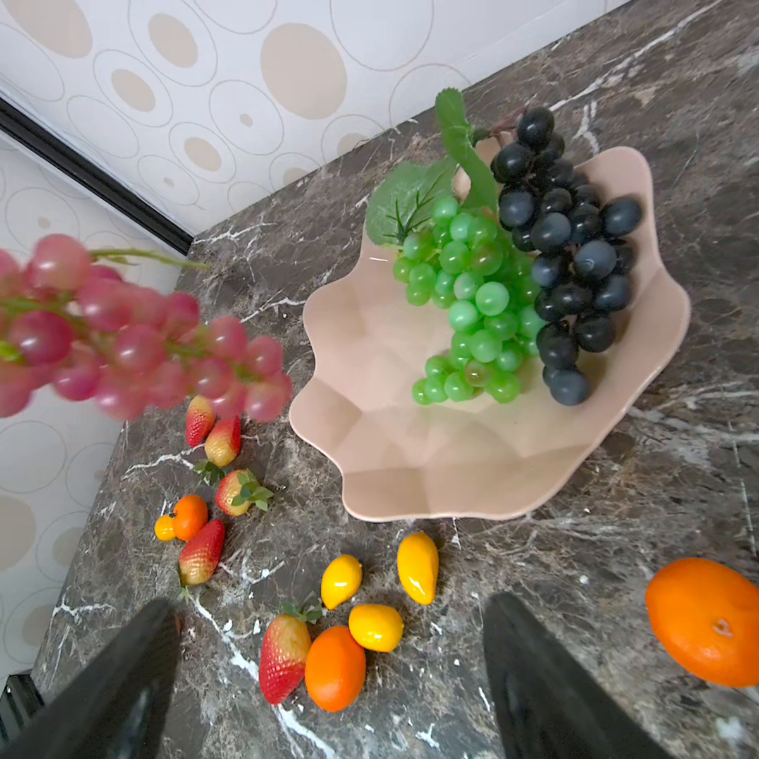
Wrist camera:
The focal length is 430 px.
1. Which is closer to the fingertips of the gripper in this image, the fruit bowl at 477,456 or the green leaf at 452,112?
fruit bowl
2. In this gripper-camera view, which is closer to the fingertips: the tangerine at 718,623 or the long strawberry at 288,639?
tangerine
